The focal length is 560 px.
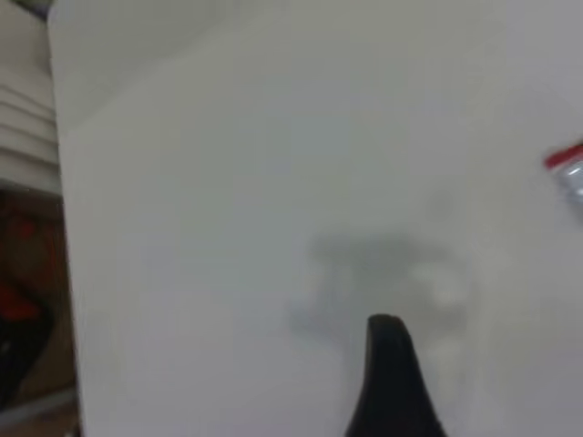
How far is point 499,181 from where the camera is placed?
0.549 metres

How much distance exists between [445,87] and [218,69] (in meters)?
0.243

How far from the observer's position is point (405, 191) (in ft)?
1.856

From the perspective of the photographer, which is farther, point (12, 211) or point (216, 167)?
point (12, 211)

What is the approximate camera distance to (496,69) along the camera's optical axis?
0.558 meters

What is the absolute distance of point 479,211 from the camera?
551 millimetres

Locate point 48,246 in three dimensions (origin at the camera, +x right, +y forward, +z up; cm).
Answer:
(-98.1, 221.8, -8.3)

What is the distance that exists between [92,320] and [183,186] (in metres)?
0.178

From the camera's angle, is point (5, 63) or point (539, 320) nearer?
point (539, 320)

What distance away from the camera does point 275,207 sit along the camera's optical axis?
589mm

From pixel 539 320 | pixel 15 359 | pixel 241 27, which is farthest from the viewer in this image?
pixel 15 359

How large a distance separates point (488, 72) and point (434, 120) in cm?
7.0

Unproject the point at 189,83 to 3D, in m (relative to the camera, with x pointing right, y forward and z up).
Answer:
(-0.119, 0.618, 0.157)

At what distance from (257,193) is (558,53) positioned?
0.329 meters

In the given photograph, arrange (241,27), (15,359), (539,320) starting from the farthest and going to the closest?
1. (15,359)
2. (241,27)
3. (539,320)

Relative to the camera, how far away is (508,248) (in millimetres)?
543

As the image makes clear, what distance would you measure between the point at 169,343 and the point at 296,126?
0.881ft

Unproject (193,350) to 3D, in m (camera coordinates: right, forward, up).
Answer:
(-0.110, 0.591, -0.132)

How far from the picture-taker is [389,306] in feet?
1.834

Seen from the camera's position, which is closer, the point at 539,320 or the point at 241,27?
the point at 539,320

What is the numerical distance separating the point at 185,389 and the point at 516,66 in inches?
18.45

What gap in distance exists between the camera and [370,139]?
1.892 feet

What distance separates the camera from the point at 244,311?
0.585 m
